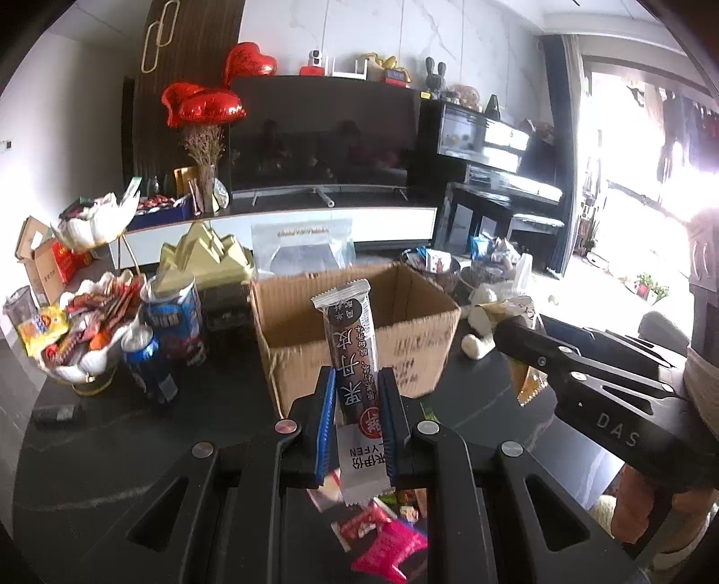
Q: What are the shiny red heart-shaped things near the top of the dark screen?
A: Foil balloons
Q: How far is the surface at (296, 521) from where the picture was taken? Roughly is fine.
A: 23 cm
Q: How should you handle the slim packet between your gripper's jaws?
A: Hold it gently but firmly so that it doesn't slip and its contents aren't crushed.
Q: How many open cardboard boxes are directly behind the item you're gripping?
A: One
Q: From the viewpoint of this shot, is the long dark snack bar at pixel (352, 354) under 7.2 cm away? (Y/N)
A: N
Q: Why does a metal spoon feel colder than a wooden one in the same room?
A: Metal conducts heat away from your skin faster than wood does.
Q: The surface at (483, 443) is it farther from camera than the surface at (572, 228)? (Y/N)
A: N
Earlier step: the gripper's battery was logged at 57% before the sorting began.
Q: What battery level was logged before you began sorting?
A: 57%
